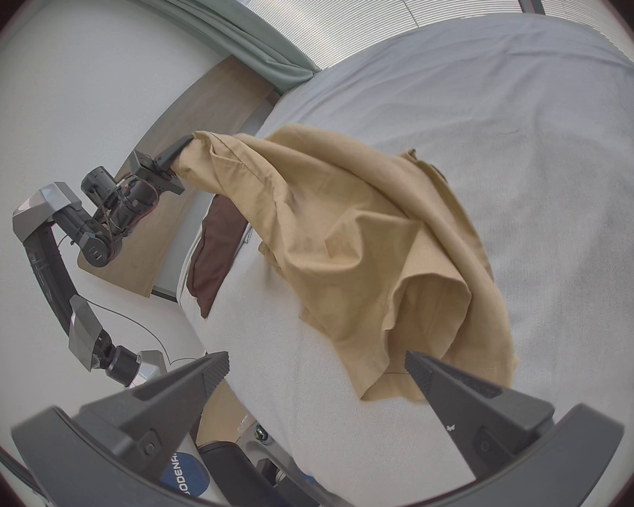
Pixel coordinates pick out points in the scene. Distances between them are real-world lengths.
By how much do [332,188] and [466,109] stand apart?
0.860 ft

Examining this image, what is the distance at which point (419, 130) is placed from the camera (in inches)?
9.53

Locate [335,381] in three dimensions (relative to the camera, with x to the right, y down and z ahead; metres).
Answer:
(0.020, 0.137, 0.180)

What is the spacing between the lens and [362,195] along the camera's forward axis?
0.514 ft

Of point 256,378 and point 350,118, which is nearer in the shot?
point 256,378

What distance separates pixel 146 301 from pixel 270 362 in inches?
34.29

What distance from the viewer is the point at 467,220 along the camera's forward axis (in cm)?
12.6

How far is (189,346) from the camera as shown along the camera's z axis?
2.809 ft

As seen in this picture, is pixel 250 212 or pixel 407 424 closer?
pixel 407 424

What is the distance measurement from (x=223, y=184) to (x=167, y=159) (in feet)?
0.399

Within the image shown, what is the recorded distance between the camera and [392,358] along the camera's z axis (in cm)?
13.2

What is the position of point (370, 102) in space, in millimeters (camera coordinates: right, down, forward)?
(124, -354, 368)

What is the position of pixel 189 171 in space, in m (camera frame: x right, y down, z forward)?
(-0.180, -0.117, 0.227)

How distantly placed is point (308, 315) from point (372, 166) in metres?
0.185

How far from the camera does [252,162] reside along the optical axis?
195 millimetres

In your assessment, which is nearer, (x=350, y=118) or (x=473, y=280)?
(x=473, y=280)

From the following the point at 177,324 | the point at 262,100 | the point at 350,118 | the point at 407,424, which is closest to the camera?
the point at 407,424

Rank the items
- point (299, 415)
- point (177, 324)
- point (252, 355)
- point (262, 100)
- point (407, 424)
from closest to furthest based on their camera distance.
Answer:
point (407, 424), point (299, 415), point (252, 355), point (177, 324), point (262, 100)

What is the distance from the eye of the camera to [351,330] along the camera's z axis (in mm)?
160

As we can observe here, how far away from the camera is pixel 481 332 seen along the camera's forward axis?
0.263ft

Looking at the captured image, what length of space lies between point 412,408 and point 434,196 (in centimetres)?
17.6

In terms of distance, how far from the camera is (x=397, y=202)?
0.430 feet

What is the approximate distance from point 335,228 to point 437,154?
0.637ft
